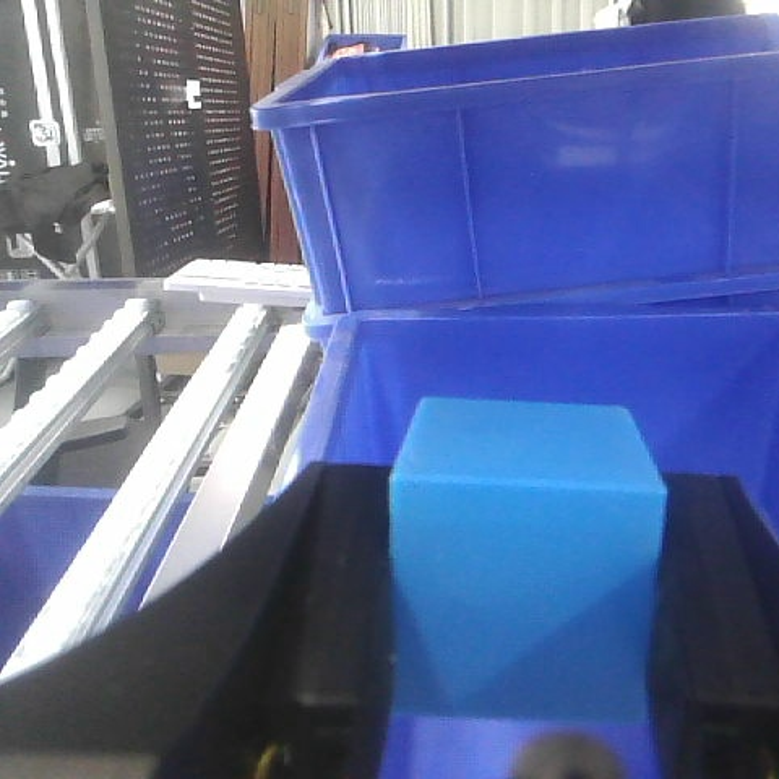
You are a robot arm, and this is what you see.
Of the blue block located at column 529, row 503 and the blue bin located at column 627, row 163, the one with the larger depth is the blue bin.
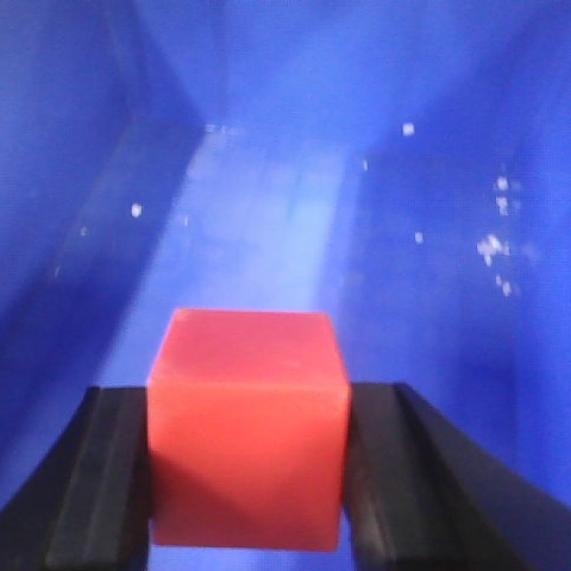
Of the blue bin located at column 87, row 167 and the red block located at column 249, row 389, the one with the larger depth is the blue bin.
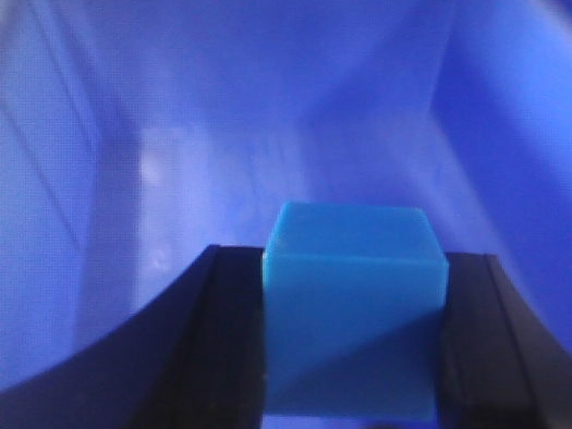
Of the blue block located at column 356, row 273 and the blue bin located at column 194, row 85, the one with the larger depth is the blue bin.
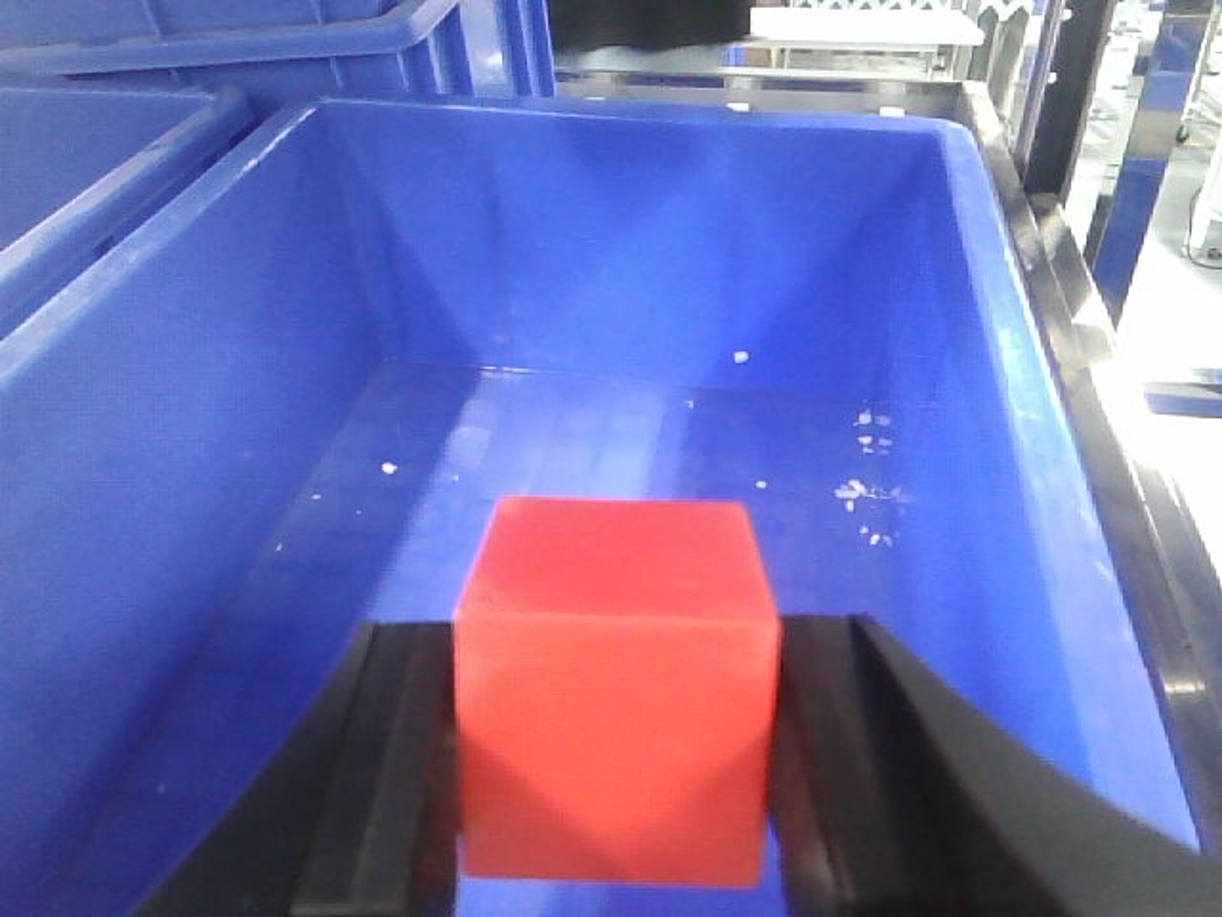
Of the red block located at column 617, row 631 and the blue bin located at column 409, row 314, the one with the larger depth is the blue bin.
